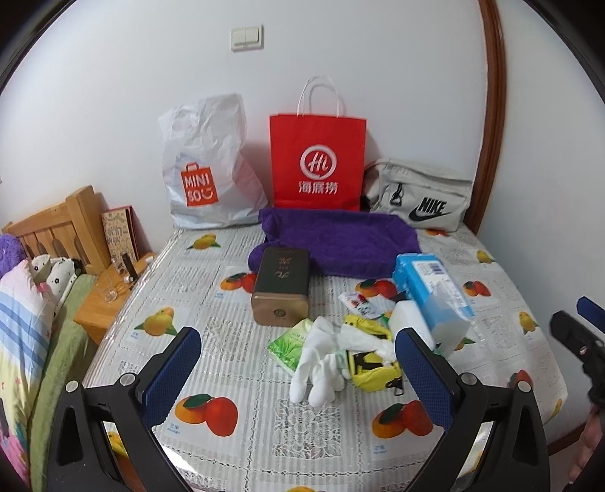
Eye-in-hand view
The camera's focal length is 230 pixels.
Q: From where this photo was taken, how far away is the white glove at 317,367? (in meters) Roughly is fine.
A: Roughly 0.24 m
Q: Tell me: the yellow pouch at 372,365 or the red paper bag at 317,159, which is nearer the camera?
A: The yellow pouch
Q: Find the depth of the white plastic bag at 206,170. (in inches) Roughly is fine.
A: Roughly 17 in
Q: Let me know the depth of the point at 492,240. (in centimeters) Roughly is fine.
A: Roughly 62 cm
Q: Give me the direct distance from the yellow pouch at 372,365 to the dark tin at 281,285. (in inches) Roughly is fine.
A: Roughly 6 in
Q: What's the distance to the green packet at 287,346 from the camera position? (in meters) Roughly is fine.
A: Roughly 0.28 m
